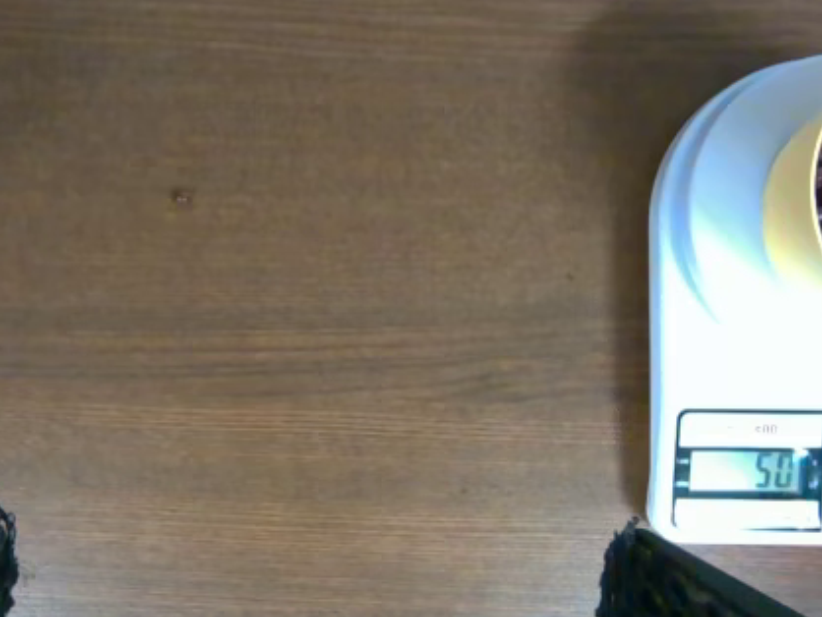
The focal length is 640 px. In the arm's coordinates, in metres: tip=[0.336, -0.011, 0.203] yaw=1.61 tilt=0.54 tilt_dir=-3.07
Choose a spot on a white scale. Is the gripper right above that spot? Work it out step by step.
White scale: at (797, 417)
Where the gripper would land: (326, 440)
Gap right in the image ≈ 0.213 m
Gap up in the image ≈ 0.013 m
Image right, in the arm's axes = (cos(yaw), sin(yaw)) = (cos(1.61), sin(1.61)) = (-0.039, 0.999)
Image up, in the arm's axes = (-sin(yaw), cos(yaw)) = (-0.999, -0.039)
Move = gap right × image right + gap up × image up = 0.213 × (-0.039, 0.999) + 0.013 × (-0.999, -0.039) = (-0.021, 0.212) m
Goal = tip + move = (0.336, -0.011) + (-0.021, 0.212) = (0.315, 0.201) m
Distance to move = √((-0.021)² + 0.212²) = 0.213 m
Lined up (within 0.02 m)? 0.213 ≥ 0.02, so no
